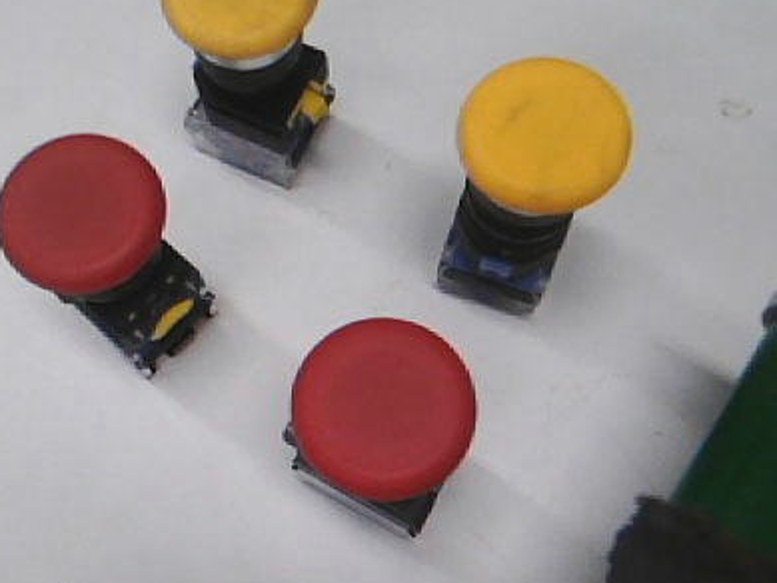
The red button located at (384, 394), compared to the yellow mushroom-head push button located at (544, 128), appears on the left side in the image.
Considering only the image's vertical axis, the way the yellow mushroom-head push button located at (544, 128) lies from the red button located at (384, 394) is up.
